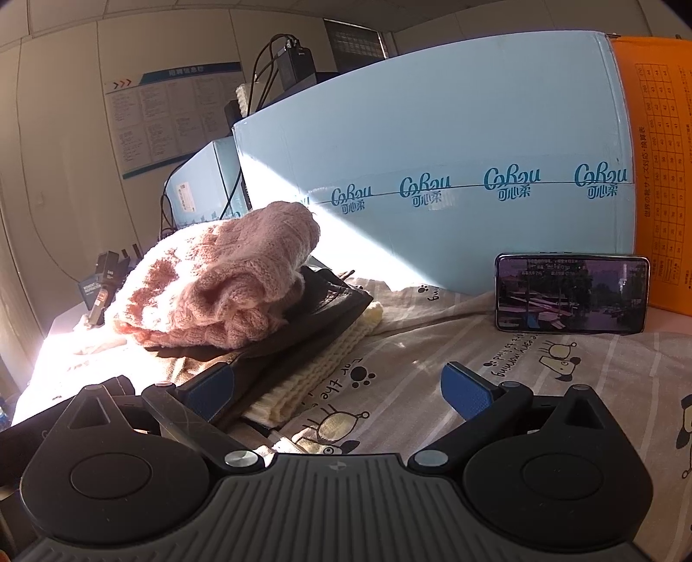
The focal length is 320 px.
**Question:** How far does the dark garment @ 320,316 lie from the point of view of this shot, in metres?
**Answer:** about 0.257 m

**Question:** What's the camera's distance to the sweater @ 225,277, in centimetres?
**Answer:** about 21.5 cm

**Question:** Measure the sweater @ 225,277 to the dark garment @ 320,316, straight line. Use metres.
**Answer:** about 0.082 m

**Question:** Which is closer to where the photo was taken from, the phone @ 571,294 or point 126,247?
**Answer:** the phone @ 571,294

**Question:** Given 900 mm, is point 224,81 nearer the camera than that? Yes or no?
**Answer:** no

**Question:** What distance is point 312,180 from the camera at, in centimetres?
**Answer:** about 36.5 cm

